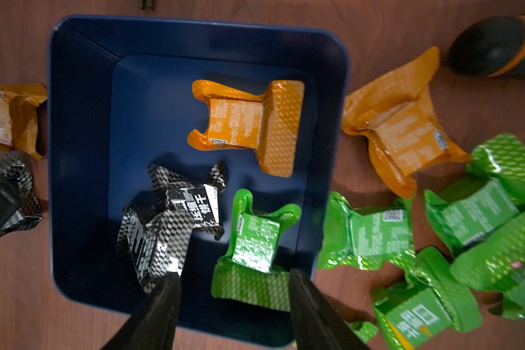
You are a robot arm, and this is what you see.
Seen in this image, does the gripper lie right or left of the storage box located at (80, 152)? right
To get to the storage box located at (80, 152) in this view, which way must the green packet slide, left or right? left
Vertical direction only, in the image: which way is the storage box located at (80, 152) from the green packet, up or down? up
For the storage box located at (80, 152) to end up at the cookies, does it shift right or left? right
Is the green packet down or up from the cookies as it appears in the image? down
